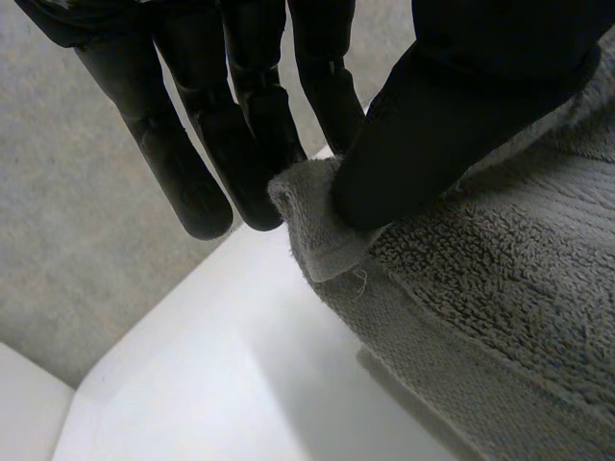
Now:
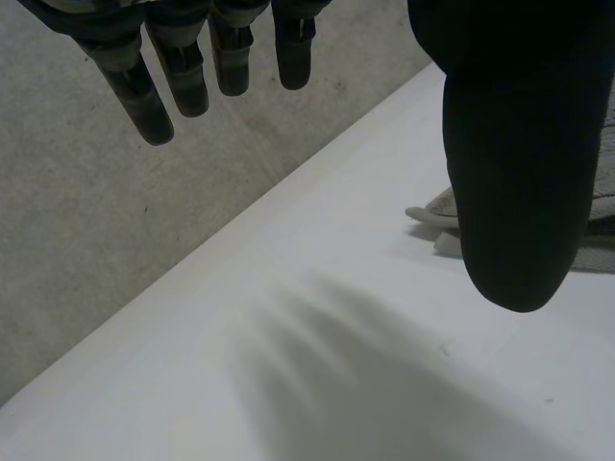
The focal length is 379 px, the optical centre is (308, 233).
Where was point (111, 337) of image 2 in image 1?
[198, 292]
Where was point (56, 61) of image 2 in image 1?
out of view
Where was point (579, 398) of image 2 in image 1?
out of view
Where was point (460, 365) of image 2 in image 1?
out of view
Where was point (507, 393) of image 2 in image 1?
out of view
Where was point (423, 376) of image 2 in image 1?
out of view
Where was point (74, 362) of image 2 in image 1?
[159, 322]
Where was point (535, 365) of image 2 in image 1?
out of view
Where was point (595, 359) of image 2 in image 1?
out of view
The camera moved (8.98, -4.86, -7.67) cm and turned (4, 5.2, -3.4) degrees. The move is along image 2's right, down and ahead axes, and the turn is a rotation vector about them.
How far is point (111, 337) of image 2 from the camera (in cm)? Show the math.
Match in image 1: (198, 292)
Lens distortion: small
Corrected for the turn = (198, 292) rotated by (-4, -5.2, 3.4) degrees = (154, 314)
Shift in x = 154 − 111 = 43 px
Pixels from centre = 154 − 308 = -154 px
Depth = (focal length × move right − pixels from centre × move ahead) / shift = (379 × 8.98 − (-154) × (-7.67)) / 43 = (3403.42 − 1181.18) / 43 = 2222.24 / 43 = 51.7 cm
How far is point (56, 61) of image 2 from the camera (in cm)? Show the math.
Match in image 1: out of view, so can't triangulate
Depth ≈ 52.3 cm
